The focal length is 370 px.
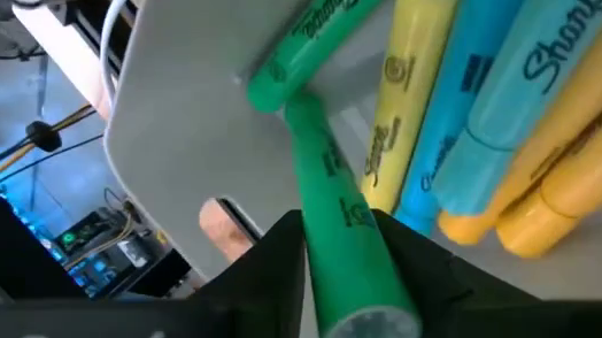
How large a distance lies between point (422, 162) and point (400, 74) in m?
0.031

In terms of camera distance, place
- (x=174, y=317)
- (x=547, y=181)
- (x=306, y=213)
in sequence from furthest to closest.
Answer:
(x=547, y=181), (x=306, y=213), (x=174, y=317)

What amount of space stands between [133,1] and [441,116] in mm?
171

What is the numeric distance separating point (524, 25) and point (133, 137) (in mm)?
127

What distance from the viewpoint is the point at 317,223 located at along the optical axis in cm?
8.8

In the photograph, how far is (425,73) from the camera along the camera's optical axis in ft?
0.374

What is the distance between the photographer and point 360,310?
2.60 inches

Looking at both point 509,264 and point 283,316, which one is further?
point 509,264

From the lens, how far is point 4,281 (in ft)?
1.184

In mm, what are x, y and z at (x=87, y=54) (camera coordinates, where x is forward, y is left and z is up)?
(259, 150, 80)

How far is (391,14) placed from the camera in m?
0.126

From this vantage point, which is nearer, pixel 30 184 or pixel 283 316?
pixel 283 316

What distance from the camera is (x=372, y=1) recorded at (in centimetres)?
11.8

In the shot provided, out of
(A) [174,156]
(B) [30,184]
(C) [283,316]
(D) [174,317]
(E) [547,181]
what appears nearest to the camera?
(D) [174,317]

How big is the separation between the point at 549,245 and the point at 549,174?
28 mm

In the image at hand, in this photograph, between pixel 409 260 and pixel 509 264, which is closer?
pixel 409 260

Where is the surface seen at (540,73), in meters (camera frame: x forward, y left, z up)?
(0.089, -0.058, 0.023)

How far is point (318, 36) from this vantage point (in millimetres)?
128

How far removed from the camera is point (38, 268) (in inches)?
15.95

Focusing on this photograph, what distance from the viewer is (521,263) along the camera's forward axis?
15.5 cm

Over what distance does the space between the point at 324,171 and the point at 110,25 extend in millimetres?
187

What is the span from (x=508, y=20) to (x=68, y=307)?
11.0 cm

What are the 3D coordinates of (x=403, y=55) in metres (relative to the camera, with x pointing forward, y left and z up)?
(0.113, -0.032, 0.035)
